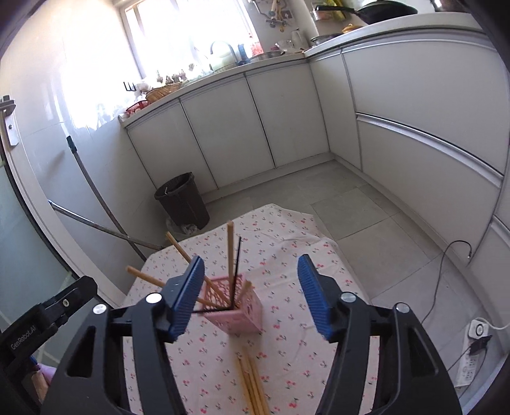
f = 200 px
- breadth of the dark bin (inches): 8.4
- the cherry-print cloth compared to the dark bin, nearer: cherry-print cloth
- depth at the pink lattice holder (inches): 10.6
